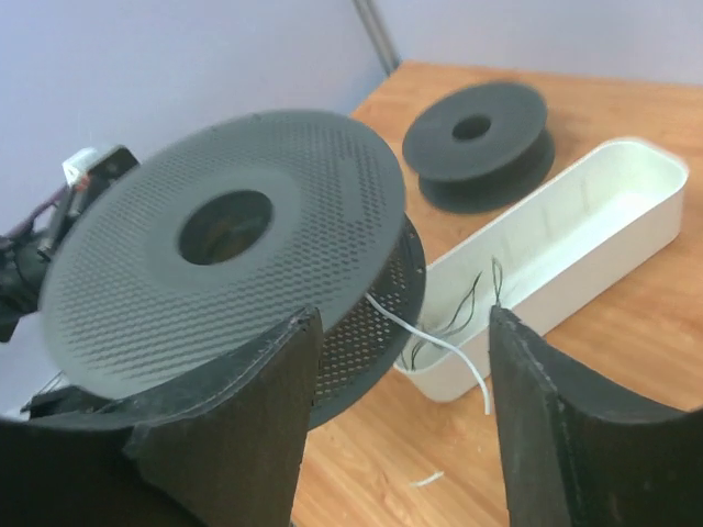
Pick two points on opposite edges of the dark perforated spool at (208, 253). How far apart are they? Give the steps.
True size ≈ 20.3 cm
Endpoints: (68, 236), (423, 280)
Size in the image = √((423 − 68)² + (280 − 236)²) = 358 px
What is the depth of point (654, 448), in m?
0.04
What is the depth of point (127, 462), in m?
0.05
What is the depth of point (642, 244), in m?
0.46
